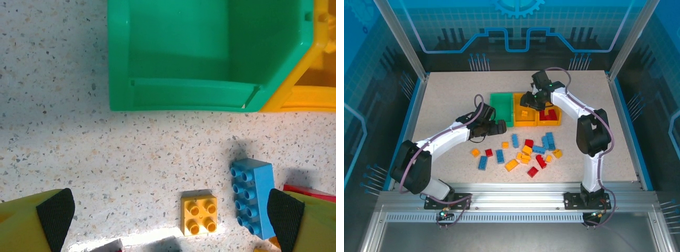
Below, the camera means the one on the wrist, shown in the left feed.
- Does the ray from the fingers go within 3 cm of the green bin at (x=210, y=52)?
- No.
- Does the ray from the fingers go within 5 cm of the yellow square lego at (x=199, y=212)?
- No.
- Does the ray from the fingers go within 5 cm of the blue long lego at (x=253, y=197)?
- No.
